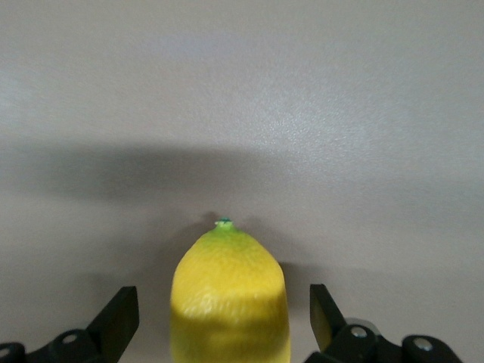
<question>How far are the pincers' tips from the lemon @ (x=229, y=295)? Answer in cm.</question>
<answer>Something like 4.2 centimeters.</answer>
